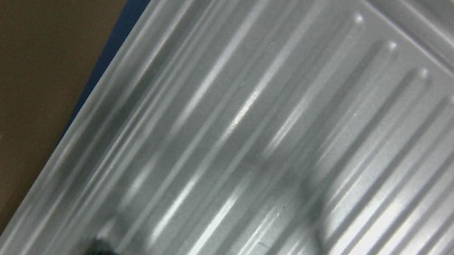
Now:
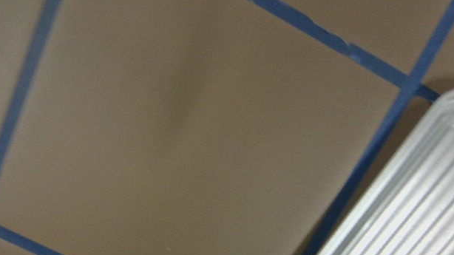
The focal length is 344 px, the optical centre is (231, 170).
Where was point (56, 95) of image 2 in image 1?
out of view
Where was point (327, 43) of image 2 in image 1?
out of view
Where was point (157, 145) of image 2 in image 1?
out of view
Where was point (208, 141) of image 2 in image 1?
out of view
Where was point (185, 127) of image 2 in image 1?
out of view
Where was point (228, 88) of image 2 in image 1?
out of view
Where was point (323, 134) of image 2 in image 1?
out of view
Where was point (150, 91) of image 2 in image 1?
out of view
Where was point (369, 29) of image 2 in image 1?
out of view
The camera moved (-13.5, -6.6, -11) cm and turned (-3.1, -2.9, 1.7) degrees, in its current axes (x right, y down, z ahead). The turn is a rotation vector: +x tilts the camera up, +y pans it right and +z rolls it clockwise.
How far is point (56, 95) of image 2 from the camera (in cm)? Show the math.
Match in image 1: out of view, so can't triangulate
Depth ≈ 24.5 cm
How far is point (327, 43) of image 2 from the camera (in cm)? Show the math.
Match in image 1: out of view, so can't triangulate
Depth ≈ 23.5 cm
